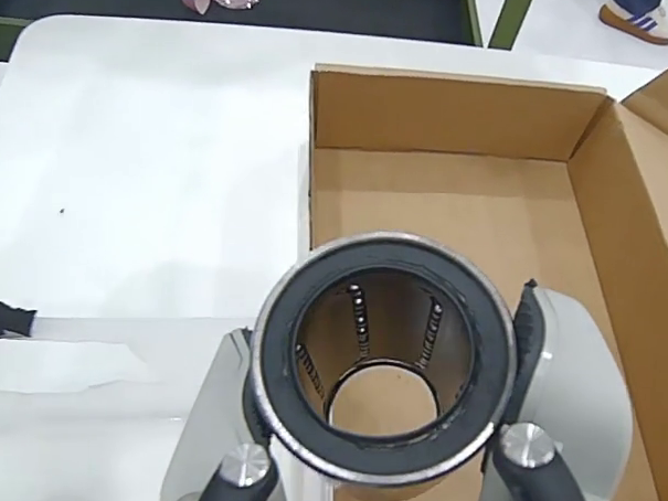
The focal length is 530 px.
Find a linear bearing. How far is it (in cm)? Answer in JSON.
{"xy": [384, 454], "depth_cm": 10.1}
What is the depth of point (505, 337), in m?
0.11
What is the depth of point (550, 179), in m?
0.41
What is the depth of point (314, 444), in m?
0.10
